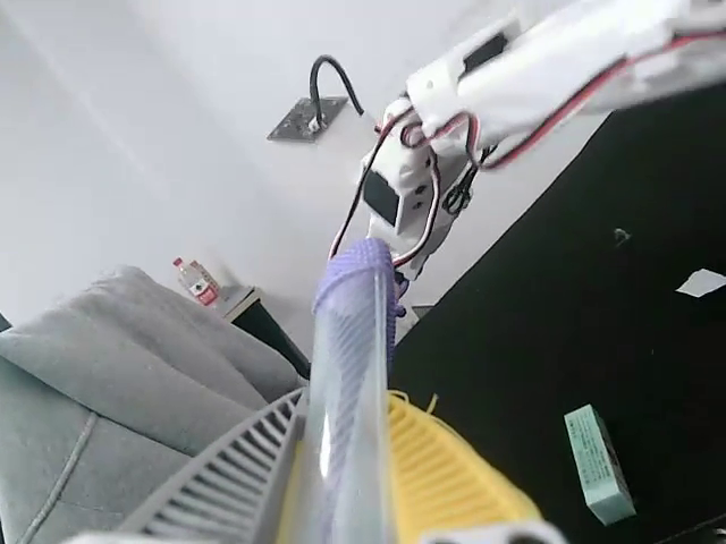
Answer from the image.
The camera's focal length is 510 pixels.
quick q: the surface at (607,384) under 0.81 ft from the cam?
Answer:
No
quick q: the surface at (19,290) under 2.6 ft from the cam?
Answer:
No
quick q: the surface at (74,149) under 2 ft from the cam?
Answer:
No
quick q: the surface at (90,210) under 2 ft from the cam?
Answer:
No
